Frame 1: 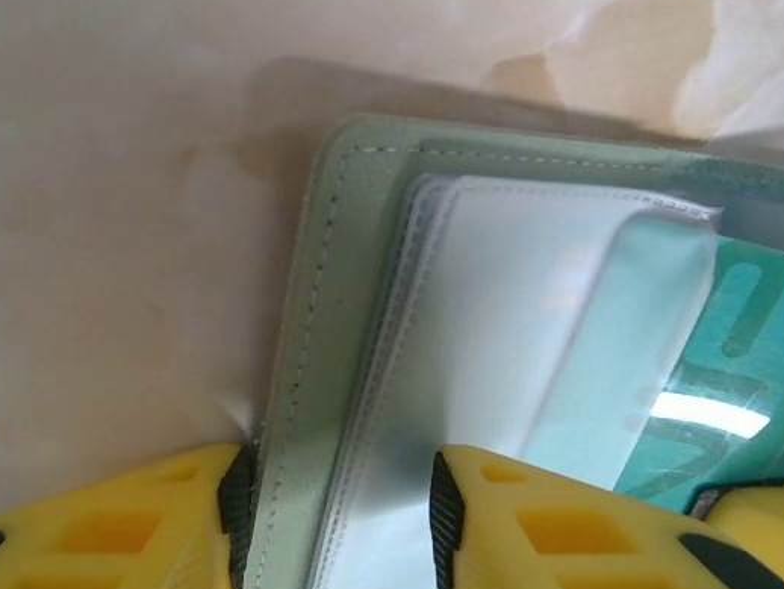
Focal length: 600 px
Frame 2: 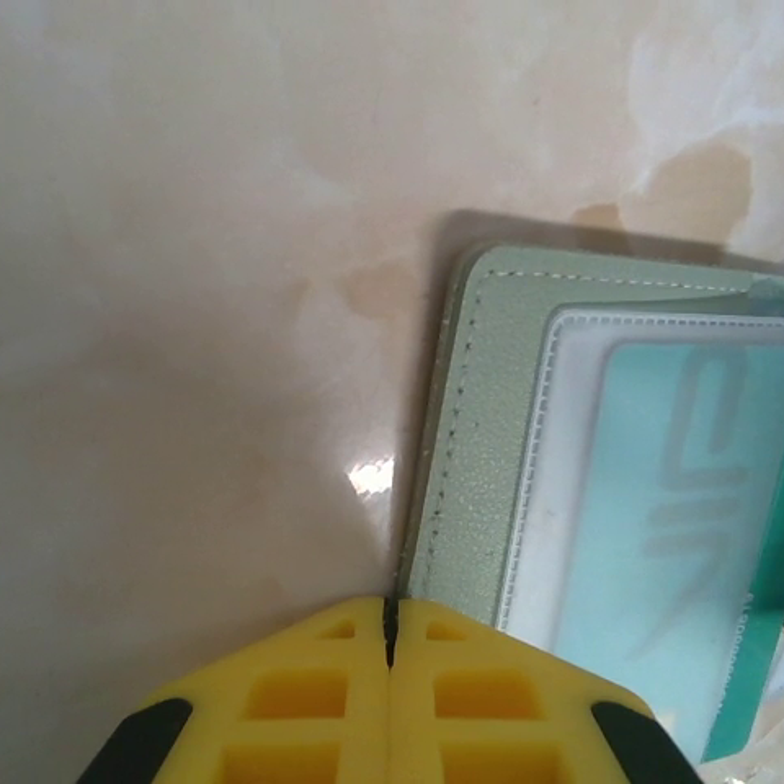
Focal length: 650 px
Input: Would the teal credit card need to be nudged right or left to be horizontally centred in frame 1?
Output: left
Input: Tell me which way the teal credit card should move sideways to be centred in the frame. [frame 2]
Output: left
